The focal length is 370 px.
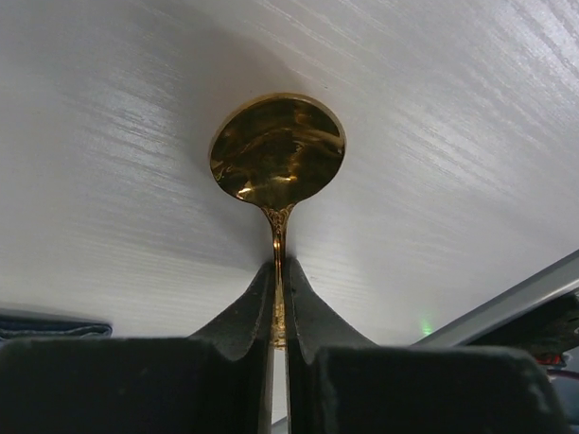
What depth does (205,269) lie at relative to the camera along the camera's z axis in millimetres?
140

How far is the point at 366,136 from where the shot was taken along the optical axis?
105 millimetres

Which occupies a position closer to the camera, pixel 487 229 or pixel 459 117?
pixel 459 117

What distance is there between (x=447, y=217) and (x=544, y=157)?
0.036 m

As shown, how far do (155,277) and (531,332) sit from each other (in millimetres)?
221

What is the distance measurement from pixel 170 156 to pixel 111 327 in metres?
0.104

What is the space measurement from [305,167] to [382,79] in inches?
1.19

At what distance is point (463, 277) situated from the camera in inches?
6.98

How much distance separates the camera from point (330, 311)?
0.094 m

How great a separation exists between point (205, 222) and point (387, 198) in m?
0.061

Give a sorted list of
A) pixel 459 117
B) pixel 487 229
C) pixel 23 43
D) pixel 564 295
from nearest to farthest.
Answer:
1. pixel 23 43
2. pixel 459 117
3. pixel 487 229
4. pixel 564 295

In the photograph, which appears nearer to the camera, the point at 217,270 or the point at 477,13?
the point at 477,13

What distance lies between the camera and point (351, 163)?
0.365ft

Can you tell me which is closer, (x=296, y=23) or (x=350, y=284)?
(x=296, y=23)

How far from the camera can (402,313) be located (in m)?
0.197

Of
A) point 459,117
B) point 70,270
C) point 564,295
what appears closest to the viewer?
point 459,117

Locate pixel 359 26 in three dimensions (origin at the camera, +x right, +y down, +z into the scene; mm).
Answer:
(15, -42, 81)

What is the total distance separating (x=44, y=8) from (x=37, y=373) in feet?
0.229

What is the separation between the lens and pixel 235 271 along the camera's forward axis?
5.69 inches

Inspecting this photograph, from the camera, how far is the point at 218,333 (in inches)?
3.06

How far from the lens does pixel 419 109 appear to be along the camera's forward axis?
10.0cm

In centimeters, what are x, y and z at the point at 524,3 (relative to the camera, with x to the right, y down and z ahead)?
(5.3, -4.9, 8.3)

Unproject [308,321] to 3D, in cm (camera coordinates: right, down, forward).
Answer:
(0.4, 2.4, 8.5)
